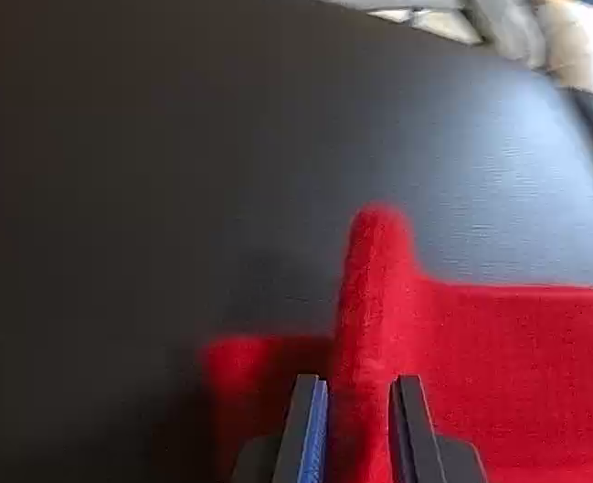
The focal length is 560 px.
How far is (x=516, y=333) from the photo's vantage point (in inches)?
7.93

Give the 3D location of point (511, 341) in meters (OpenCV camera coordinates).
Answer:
(0.081, 0.038, 0.199)

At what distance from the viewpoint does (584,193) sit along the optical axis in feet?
0.995

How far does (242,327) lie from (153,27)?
0.615 feet

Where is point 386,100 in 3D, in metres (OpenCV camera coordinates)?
(0.050, -0.079, 0.303)

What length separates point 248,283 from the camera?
215mm

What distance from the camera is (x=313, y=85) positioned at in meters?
0.296

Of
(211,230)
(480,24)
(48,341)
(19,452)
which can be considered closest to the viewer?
(19,452)

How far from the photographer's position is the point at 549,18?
2.374ft

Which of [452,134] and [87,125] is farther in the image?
[452,134]

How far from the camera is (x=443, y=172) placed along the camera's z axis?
0.279 metres

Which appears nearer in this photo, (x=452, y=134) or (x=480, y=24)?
(x=452, y=134)

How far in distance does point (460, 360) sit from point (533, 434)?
3.9 centimetres

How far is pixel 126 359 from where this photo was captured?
0.185 meters

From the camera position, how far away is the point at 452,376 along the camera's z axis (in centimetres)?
19.0

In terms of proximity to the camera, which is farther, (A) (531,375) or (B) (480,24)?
(B) (480,24)

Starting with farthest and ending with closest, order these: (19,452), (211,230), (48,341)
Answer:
(211,230)
(48,341)
(19,452)

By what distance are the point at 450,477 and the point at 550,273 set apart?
196 millimetres

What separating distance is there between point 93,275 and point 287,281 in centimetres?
7.5

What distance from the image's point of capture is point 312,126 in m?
0.275

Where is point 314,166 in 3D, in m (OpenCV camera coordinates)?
(0.008, -0.034, 0.259)

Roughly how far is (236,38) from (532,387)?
239 mm

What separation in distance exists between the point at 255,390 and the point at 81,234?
0.093m
